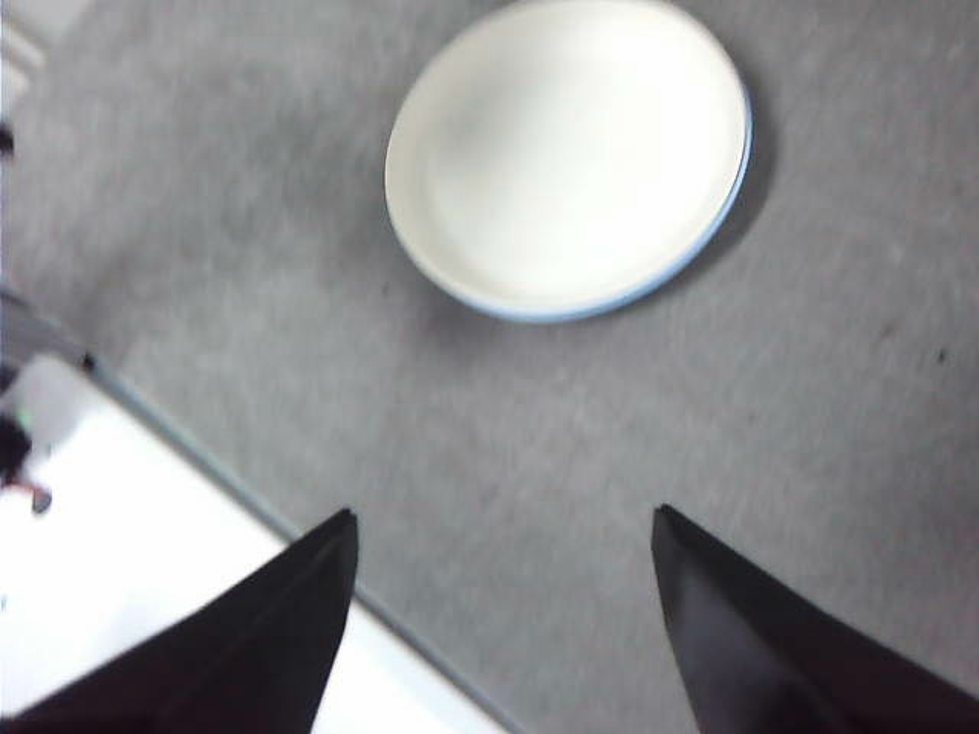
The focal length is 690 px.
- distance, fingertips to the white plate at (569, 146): 33.4 centimeters.
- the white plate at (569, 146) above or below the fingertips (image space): Above.
